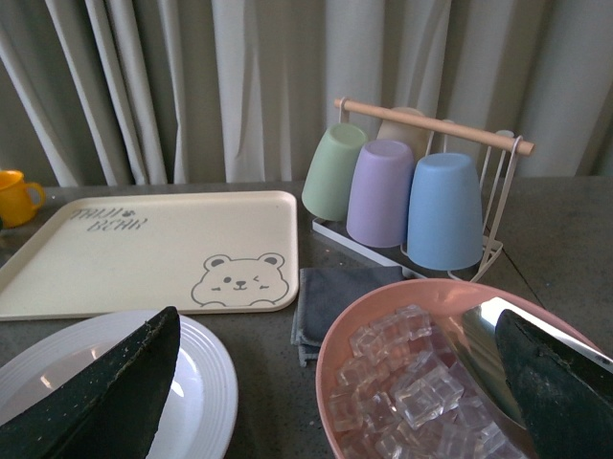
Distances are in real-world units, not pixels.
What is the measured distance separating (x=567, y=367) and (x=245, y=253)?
0.458m

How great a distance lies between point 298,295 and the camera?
44.4cm

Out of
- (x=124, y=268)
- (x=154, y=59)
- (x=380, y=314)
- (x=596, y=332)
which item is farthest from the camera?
(x=154, y=59)

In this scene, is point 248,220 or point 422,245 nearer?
point 422,245

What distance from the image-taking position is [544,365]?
8.2 centimetres

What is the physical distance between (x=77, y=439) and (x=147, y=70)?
63.9 cm

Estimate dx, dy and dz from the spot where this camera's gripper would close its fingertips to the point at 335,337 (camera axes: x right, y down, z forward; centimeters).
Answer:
(1.4, 5.4, 18.2)

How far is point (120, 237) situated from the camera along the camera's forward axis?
1.815ft

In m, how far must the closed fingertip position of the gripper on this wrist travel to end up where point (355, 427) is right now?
0.191

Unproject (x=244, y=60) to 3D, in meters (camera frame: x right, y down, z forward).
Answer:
(-0.091, -0.256, 0.559)

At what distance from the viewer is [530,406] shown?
87mm

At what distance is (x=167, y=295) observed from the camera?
447 mm

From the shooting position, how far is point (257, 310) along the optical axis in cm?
42.1

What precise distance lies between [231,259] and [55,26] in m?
0.419

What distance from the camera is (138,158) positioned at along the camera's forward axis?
0.667 meters

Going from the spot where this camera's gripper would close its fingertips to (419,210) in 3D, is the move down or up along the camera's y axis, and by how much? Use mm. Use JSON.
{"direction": "up", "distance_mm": 46}

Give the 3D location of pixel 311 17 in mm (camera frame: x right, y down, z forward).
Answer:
(7, -322, 563)

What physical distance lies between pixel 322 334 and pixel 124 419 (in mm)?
317

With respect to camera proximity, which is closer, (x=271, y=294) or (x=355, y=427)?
(x=355, y=427)

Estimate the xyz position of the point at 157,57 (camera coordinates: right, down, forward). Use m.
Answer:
(-0.229, -0.271, 0.580)

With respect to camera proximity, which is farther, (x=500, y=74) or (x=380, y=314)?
(x=500, y=74)

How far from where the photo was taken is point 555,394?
0.079 m

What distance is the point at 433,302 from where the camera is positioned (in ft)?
1.047

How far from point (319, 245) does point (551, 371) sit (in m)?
0.450

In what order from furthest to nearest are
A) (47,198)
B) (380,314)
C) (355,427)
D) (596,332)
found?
(47,198) > (596,332) > (380,314) > (355,427)

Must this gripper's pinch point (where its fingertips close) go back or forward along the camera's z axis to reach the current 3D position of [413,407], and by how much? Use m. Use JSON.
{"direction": "forward", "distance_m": 0.165}

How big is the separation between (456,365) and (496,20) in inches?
19.63
